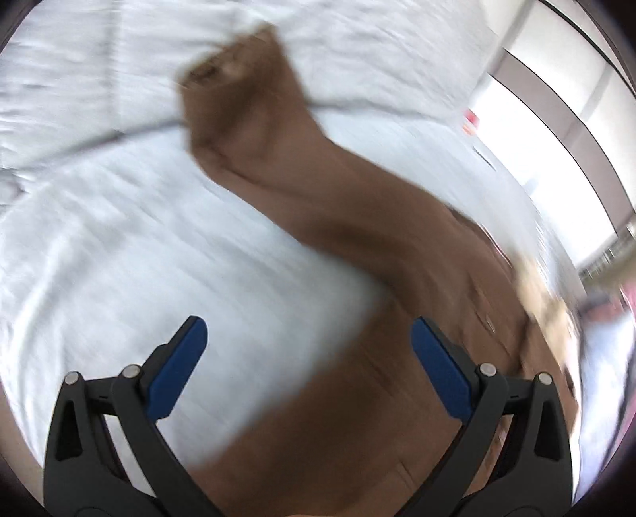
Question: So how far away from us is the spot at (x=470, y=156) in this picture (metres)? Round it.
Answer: Around 0.66 m.

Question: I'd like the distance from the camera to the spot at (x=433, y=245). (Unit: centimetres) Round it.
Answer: Roughly 26 cm from the viewpoint.

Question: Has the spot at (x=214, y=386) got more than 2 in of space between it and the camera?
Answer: yes

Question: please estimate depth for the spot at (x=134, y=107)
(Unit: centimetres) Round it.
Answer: Around 16 cm.

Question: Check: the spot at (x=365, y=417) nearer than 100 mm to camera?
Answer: no

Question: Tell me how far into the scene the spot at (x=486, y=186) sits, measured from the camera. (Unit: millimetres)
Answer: 566 mm.

